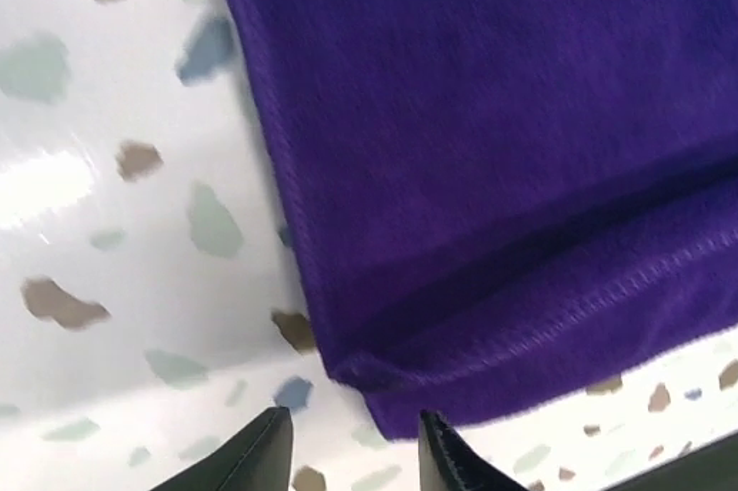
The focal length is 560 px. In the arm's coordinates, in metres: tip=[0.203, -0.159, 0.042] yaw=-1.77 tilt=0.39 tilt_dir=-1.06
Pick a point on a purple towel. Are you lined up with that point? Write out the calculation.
Purple towel: pixel (550, 181)
Going straight down, the gripper lands at: (331, 364)
Error right in the picture ≈ 0.067 m
Error up in the picture ≈ 0.048 m
Picture right, in the arm's axes = (cos(yaw), sin(yaw)) = (cos(-1.77), sin(-1.77)) = (-0.198, -0.980)
Picture up, in the arm's axes = (-sin(yaw), cos(yaw)) = (0.980, -0.198)
Move = error right × picture right + error up × picture up = 0.067 × (-0.198, -0.980) + 0.048 × (0.980, -0.198) = (0.034, -0.075) m
Target = tip + move = (0.203, -0.159) + (0.034, -0.075) = (0.237, -0.234) m
Distance to move = √(0.034² + (-0.075)²) = 0.082 m
Lined up (within 0.02 m)? 0.082 ≥ 0.02, so no
